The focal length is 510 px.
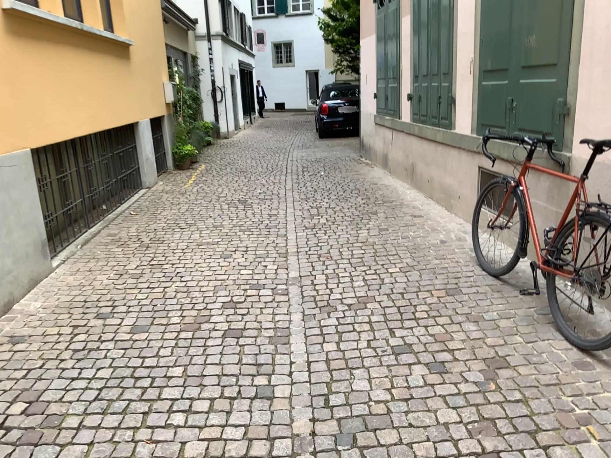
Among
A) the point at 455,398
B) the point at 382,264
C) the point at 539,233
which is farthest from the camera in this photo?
the point at 382,264

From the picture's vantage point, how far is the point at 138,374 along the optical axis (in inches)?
107

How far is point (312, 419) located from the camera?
2320 millimetres

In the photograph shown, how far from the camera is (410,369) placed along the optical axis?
2656 millimetres

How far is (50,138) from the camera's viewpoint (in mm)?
4293

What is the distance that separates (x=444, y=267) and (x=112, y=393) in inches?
103

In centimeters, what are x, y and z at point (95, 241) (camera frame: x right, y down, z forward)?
(-201, 11, 499)

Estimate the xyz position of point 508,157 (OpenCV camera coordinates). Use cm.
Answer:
(169, -58, 411)

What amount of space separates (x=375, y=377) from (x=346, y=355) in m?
0.27

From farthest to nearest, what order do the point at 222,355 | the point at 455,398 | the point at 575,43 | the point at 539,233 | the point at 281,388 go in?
the point at 539,233
the point at 575,43
the point at 222,355
the point at 281,388
the point at 455,398

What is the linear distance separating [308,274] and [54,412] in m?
2.15

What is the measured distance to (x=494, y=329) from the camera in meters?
3.03

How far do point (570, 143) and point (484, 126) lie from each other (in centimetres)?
124

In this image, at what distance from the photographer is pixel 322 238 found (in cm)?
496

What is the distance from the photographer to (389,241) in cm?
478

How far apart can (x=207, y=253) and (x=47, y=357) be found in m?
1.93

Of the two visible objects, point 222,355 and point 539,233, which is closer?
point 222,355

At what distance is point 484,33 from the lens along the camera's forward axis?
4352 mm

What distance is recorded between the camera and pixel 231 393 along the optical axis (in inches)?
99.3

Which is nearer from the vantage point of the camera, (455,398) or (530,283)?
(455,398)

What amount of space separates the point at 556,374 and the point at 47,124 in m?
4.14

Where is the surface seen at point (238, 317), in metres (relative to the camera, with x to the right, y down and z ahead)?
(-0.41, 0.58, 3.37)
